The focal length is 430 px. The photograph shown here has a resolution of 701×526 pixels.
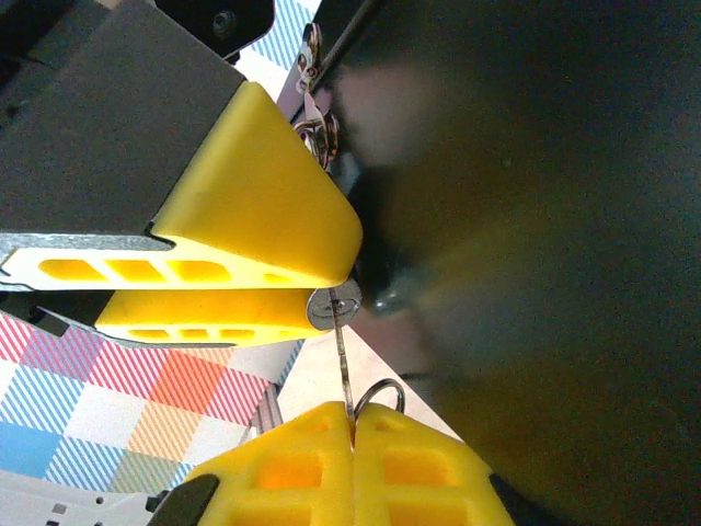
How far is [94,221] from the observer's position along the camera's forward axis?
6.8cm

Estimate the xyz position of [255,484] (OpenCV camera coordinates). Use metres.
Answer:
(-0.014, 0.034, 0.066)

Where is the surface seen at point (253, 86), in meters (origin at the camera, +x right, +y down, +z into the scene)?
(-0.017, -0.034, 0.081)

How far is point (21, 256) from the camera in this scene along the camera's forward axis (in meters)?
0.073

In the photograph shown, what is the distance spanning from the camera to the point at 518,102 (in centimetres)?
5.2

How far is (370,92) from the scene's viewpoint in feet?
0.300

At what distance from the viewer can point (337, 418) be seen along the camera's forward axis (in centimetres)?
8.2

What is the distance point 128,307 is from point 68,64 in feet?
0.200

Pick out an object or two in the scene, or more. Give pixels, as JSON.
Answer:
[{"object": "key", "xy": [343, 366]}]

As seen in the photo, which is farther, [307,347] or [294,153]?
[307,347]

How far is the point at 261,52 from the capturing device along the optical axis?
0.593 meters

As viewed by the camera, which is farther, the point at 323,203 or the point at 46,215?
the point at 323,203

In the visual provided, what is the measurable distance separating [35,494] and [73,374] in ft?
1.106

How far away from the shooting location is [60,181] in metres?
0.069

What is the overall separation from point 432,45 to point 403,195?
0.026 m

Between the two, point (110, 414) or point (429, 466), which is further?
point (110, 414)

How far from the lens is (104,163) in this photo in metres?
0.072
